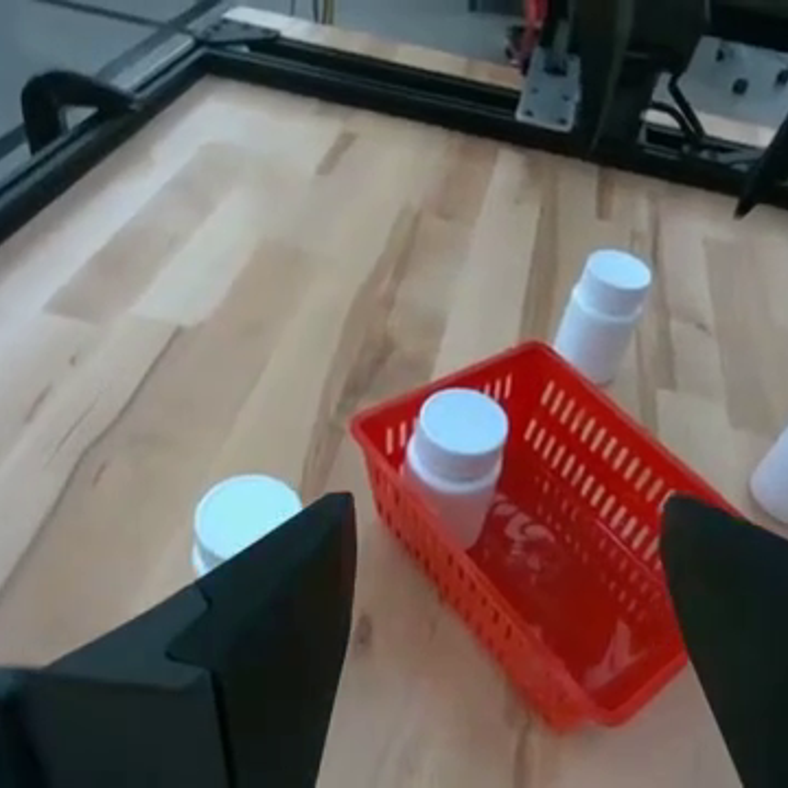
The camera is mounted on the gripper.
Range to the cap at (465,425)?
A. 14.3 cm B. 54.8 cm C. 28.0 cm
C
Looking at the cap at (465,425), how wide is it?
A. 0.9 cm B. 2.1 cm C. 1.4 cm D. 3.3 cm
D
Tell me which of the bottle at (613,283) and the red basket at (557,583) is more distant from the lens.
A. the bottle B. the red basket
A
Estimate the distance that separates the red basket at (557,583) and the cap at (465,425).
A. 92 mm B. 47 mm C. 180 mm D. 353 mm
A
